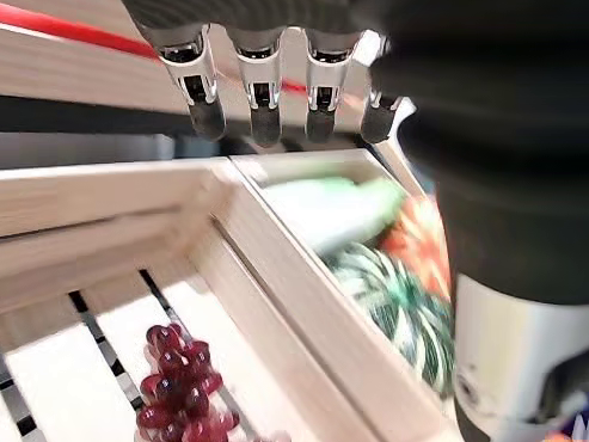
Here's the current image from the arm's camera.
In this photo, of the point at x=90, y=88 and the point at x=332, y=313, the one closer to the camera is the point at x=90, y=88.
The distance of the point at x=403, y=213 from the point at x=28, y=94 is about 0.567 metres.
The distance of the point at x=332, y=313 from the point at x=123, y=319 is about 0.206 metres.
